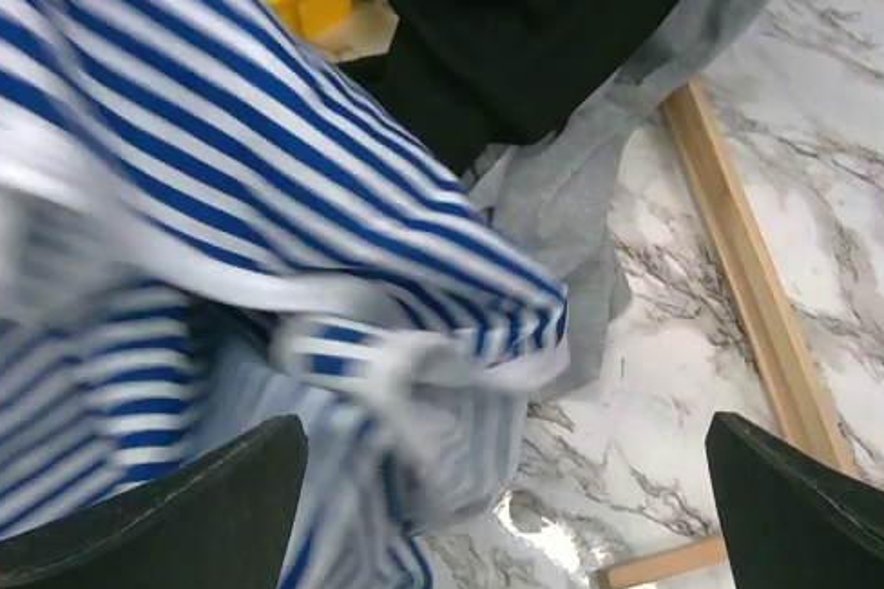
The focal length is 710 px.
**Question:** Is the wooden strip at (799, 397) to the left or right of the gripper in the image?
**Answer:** right

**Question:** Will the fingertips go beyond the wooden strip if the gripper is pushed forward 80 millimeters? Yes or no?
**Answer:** no

